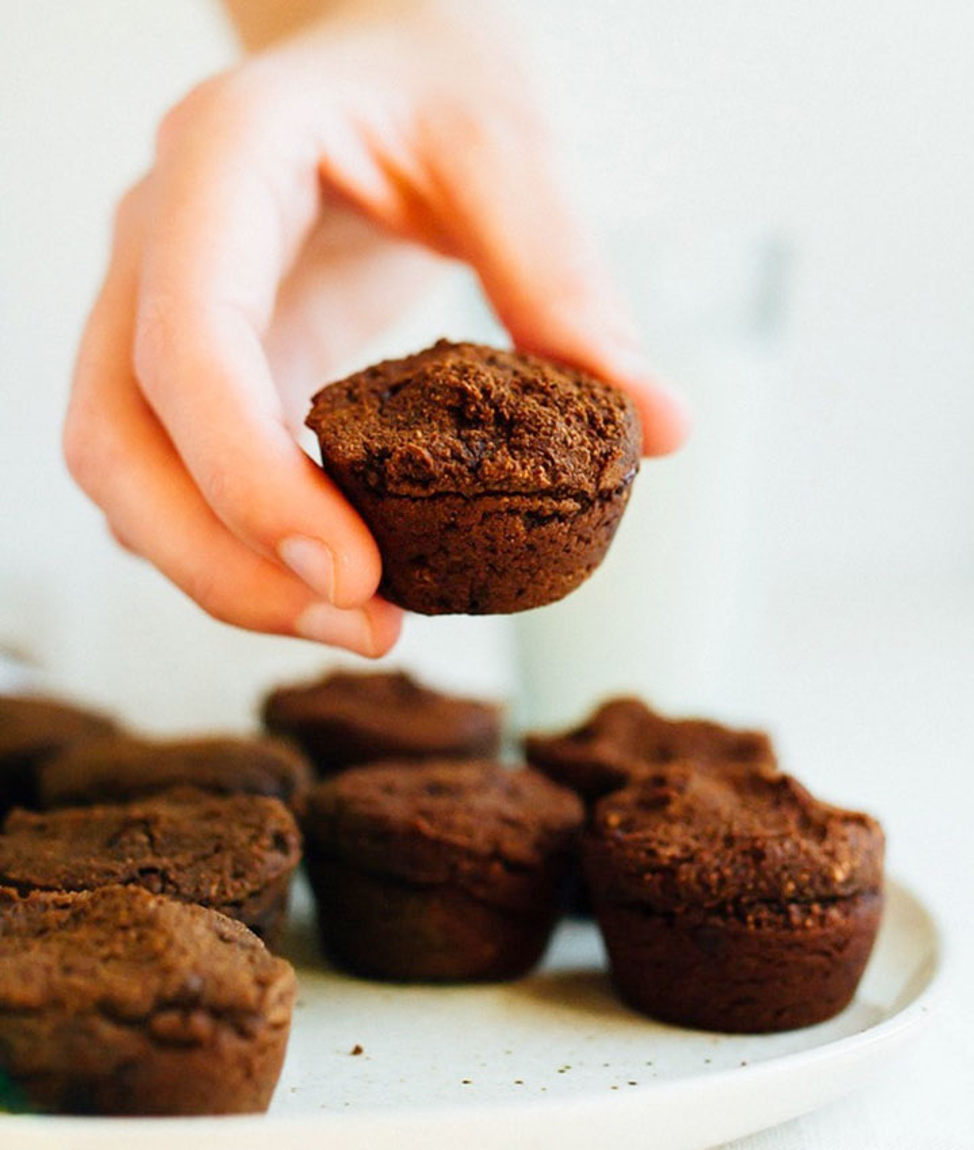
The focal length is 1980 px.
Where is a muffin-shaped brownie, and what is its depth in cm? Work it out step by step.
Location: (480, 472)
Edge pixels: (307, 424), (624, 508)
Size in pixels = √((624 − 307)² + (508 − 424)²) = 328 px
Physical size ≈ 4.8 cm
Depth = focal length × physical size / size in pixels = 1980 × 4.8 / 328 = 29.0 cm
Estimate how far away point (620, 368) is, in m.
0.34
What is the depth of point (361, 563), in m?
0.29
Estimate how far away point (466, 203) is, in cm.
36.8
